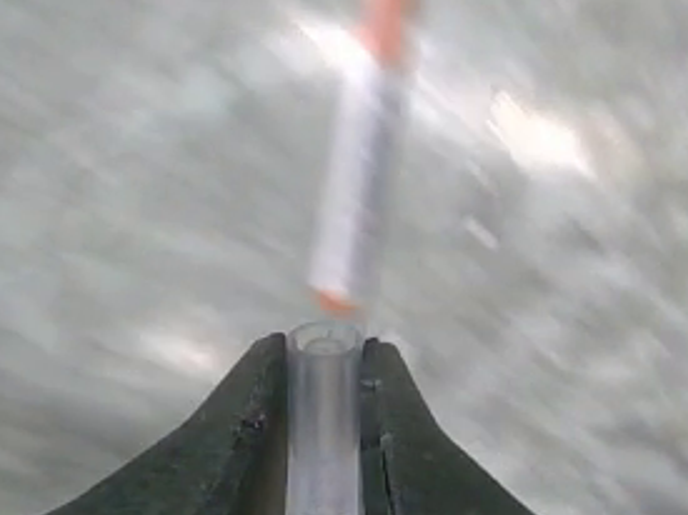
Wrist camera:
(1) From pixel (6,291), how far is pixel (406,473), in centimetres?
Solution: approx. 34.7 centimetres
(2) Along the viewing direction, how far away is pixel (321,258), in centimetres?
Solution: approx. 35.9 centimetres
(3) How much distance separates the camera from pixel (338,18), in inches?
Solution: approx. 14.3 inches
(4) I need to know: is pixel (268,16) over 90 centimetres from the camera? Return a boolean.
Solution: false
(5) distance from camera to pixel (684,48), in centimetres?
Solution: approx. 31.8 centimetres
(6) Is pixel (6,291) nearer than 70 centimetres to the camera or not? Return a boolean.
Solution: true
